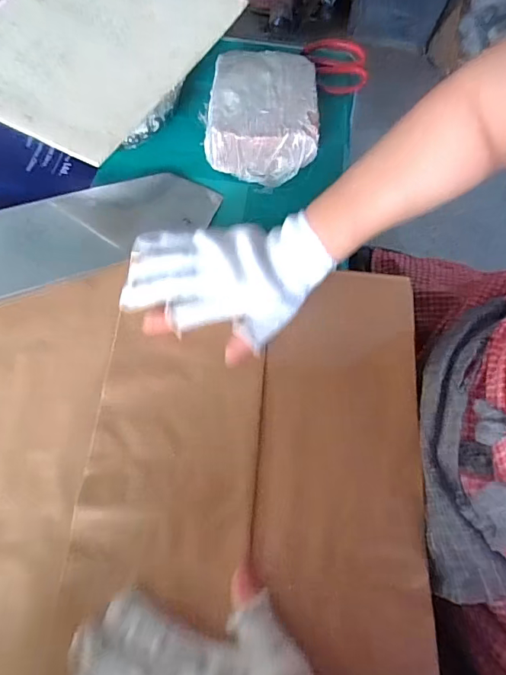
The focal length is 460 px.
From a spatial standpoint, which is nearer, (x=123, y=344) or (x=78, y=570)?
(x=78, y=570)

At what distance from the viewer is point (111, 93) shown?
1.447 ft

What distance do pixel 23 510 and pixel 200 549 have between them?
5.62 inches

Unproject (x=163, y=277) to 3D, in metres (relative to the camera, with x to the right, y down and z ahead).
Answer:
(-0.084, -0.058, 0.427)

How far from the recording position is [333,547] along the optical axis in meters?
0.370

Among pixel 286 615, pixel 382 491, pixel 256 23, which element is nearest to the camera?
pixel 286 615

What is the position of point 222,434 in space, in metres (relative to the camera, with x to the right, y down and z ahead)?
(-0.025, 0.079, 0.396)

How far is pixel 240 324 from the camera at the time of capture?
41.6 centimetres

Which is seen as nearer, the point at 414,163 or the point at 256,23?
the point at 414,163

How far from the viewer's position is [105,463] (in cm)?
38.7

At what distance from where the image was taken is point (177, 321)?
418 millimetres

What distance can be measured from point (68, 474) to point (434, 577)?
0.301 m

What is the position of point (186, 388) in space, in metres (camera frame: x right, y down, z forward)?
(-0.057, 0.042, 0.406)

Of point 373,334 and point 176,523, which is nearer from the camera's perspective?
point 176,523

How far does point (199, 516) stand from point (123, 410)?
10.8 cm

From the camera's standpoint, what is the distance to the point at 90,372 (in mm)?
414

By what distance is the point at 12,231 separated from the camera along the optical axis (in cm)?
46.0

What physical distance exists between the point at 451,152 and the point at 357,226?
3.80 inches

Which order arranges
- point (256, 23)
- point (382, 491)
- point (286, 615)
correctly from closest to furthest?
point (286, 615) → point (382, 491) → point (256, 23)

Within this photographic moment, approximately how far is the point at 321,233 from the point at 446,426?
0.192 meters

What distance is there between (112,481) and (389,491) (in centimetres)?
22.4

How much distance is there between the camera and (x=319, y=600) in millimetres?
353

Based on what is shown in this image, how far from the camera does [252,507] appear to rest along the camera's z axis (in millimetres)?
378
